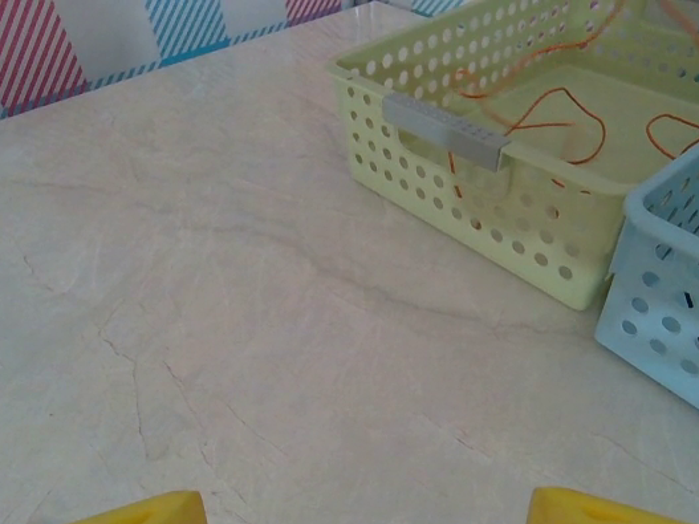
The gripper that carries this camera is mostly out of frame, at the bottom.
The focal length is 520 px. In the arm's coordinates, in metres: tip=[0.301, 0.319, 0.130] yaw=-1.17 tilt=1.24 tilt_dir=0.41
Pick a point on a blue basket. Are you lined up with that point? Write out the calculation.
Blue basket: at (695, 312)
Where the gripper would land if lowered vertically: below the picture
Gap right in the picture ≈ 0.129 m
Gap up in the picture ≈ 0.104 m
Picture right, in the arm's axes = (cos(yaw), sin(yaw)) = (cos(-1.17), sin(-1.17)) = (0.390, -0.921)
Picture up, in the arm's axes = (-sin(yaw), cos(yaw)) = (0.921, 0.390)
Move = gap right · picture right + gap up · picture up = 0.129 · (0.390, -0.921) + 0.104 · (0.921, 0.390) = (0.146, -0.078) m
Target = tip + move = (0.301, 0.319) + (0.146, -0.078) = (0.447, 0.241) m
Length of the move = √(0.146² + (-0.078)²) = 0.166 m
Lined up (within 0.02 m)? 0.166 ≥ 0.02, so no
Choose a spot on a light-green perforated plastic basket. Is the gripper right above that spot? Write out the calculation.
Light-green perforated plastic basket: at (541, 215)
Where the gripper would land if lowered vertically: below the picture
Gap right in the picture ≈ 0.085 m
Gap up in the picture ≈ 0.173 m
Picture right, in the arm's axes = (cos(yaw), sin(yaw)) = (cos(-1.17), sin(-1.17)) = (0.390, -0.921)
Picture up, in the arm's axes = (-sin(yaw), cos(yaw)) = (0.921, 0.390)
Move = gap right · picture right + gap up · picture up = 0.085 · (0.390, -0.921) + 0.173 · (0.921, 0.390) = (0.192, -0.011) m
Target = tip + move = (0.301, 0.319) + (0.192, -0.011) = (0.493, 0.308) m
Length of the move = √(0.192² + (-0.011)²) = 0.192 m
Lined up (within 0.02 m)? 0.192 ≥ 0.02, so no
